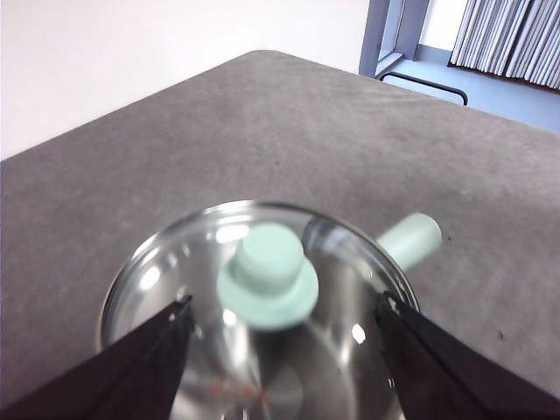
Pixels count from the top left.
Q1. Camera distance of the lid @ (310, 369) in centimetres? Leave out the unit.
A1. 22.9

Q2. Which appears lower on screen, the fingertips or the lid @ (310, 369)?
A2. the lid @ (310, 369)

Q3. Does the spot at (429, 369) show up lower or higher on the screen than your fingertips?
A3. lower

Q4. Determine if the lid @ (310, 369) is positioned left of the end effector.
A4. no

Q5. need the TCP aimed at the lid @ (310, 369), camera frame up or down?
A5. down

